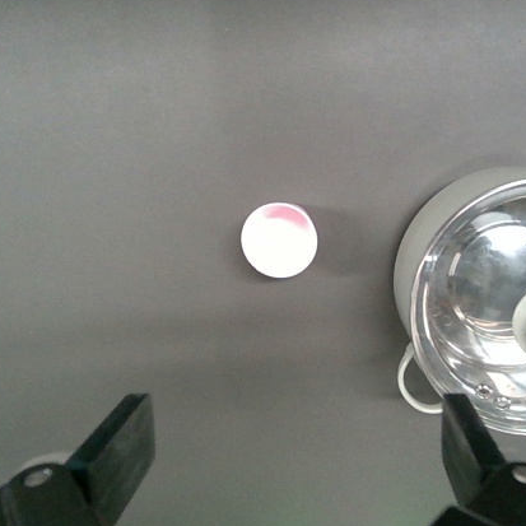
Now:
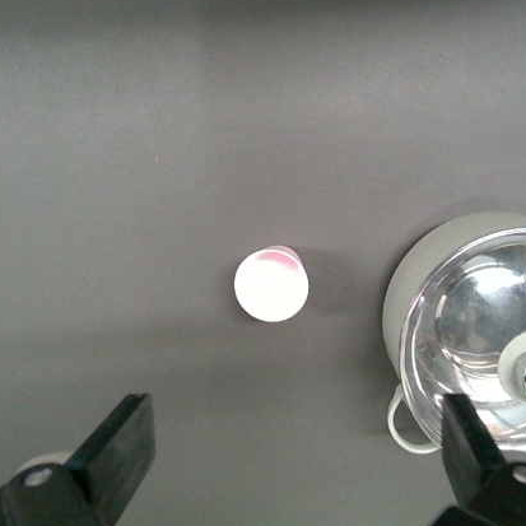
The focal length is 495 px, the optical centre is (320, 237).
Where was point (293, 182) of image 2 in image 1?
[303, 138]
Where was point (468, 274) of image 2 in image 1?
[482, 232]
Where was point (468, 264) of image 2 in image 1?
[481, 220]
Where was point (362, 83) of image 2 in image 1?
[374, 34]
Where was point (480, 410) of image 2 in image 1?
[494, 371]
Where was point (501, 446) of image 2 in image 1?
[514, 411]
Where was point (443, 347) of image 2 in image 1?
[456, 306]
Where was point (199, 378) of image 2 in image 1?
[207, 339]
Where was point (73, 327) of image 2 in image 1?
[82, 286]
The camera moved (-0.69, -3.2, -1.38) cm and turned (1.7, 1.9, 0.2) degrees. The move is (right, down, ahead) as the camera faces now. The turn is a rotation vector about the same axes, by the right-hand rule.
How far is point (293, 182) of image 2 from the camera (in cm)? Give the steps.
In image 1: (303, 138)
Lens distortion: small
Without the rotation = (303, 138) rotated by (-1.7, -1.9, -0.2) degrees = (286, 153)
Parallax in y = 153 - 182 = -29 px
Pixels from centre = 153 - 237 = -84 px
Depth = (focal length * move down - pixels from centre * move ahead) / parallax = (495 * (-3.2) - (-84) * (-1.38)) / (-29) = (-1584 - 115.92) / (-29) = -1699.92 / (-29) = 58.6 cm
